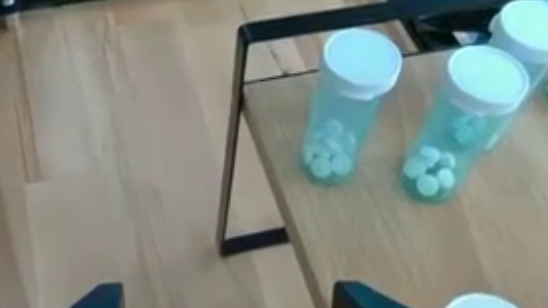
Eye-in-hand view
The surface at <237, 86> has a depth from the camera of 29 centimeters.
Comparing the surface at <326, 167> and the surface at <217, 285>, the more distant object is the surface at <217, 285>.
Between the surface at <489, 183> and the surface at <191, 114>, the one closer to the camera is the surface at <489, 183>.
